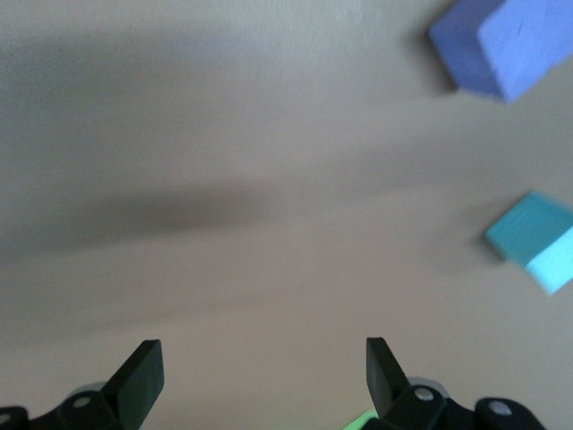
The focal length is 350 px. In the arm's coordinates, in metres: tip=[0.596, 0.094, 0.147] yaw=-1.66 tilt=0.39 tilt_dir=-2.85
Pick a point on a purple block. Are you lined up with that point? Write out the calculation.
Purple block: at (498, 47)
Spot straight below the gripper: (247, 207)
Error right in the picture ≈ 0.167 m
Error up in the picture ≈ 0.123 m
Picture right, in the arm's axes = (cos(yaw), sin(yaw)) = (cos(-1.66), sin(-1.66)) = (-0.089, -0.996)
Picture up, in the arm's axes = (-sin(yaw), cos(yaw)) = (0.996, -0.089)
Move = error right × picture right + error up × picture up = 0.167 × (-0.089, -0.996) + 0.123 × (0.996, -0.089) = (0.108, -0.177) m
Goal = tip + move = (0.596, 0.094) + (0.108, -0.177) = (0.704, -0.083) m
Length of the move = √(0.108² + (-0.177)²) = 0.207 m
Lined up (within 0.02 m)? 0.207 ≥ 0.02, so no
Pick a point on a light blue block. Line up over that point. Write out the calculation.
Light blue block: at (532, 235)
Spot straight below the gripper: (247, 207)
Error right in the picture ≈ 0.258 m
Error up in the picture ≈ -0.033 m
Picture right, in the arm's axes = (cos(yaw), sin(yaw)) = (cos(-1.66), sin(-1.66)) = (-0.089, -0.996)
Picture up, in the arm's axes = (-sin(yaw), cos(yaw)) = (0.996, -0.089)
Move = error right × picture right + error up × picture up = 0.258 × (-0.089, -0.996) + (-0.033) × (0.996, -0.089) = (-0.056, -0.254) m
Goal = tip + move = (0.596, 0.094) + (-0.056, -0.254) = (0.540, -0.160) m
Length of the move = √((-0.056)² + (-0.254)²) = 0.260 m
Lined up already (within 0.02 m)? 0.260 ≥ 0.02, so no
